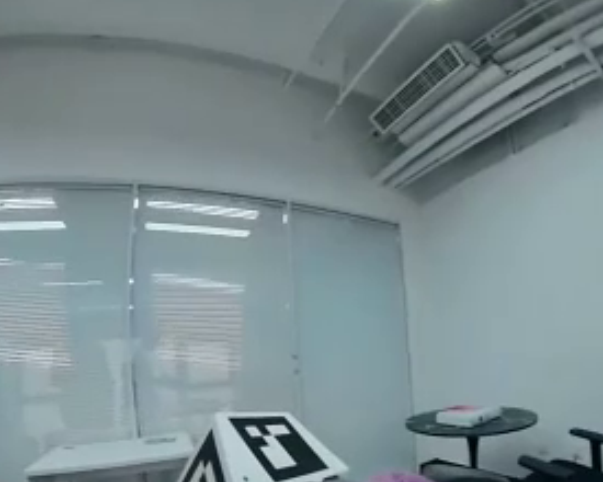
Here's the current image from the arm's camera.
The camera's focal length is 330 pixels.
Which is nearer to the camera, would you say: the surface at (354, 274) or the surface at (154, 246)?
The surface at (154, 246)
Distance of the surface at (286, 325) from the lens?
Approx. 7.8 ft
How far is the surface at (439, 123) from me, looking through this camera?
Approx. 7.7 ft
